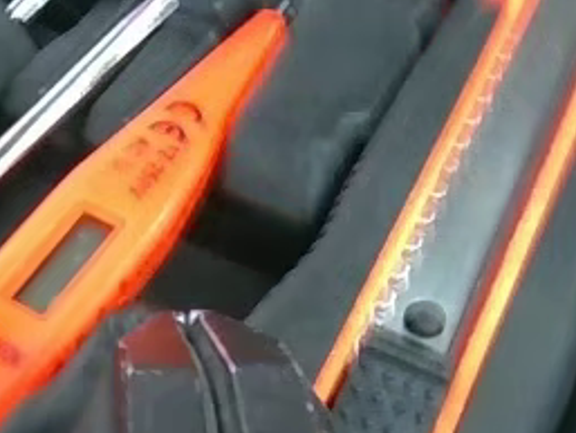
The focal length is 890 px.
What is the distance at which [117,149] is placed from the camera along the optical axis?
0.406 ft

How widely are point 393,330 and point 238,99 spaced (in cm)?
4.5

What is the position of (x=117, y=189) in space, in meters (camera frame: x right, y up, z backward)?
(-0.023, 0.004, -0.119)

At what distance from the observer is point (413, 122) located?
0.13 m

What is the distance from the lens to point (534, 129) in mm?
129

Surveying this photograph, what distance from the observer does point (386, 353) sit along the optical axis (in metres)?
0.10

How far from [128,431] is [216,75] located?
3.06 inches

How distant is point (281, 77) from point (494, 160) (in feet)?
0.10

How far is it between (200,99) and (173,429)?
0.235 ft

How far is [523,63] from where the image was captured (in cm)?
13.7

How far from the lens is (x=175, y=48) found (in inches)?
5.49

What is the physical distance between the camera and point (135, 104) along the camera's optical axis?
5.25 inches

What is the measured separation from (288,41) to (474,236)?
4.4cm

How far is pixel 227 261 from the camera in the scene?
0.13m

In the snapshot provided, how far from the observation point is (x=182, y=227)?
0.401ft

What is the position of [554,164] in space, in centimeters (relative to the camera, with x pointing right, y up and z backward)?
(3.4, 0.6, -12.5)

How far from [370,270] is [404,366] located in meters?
0.01

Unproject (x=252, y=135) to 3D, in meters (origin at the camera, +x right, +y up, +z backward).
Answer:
(-0.005, 0.011, -0.126)
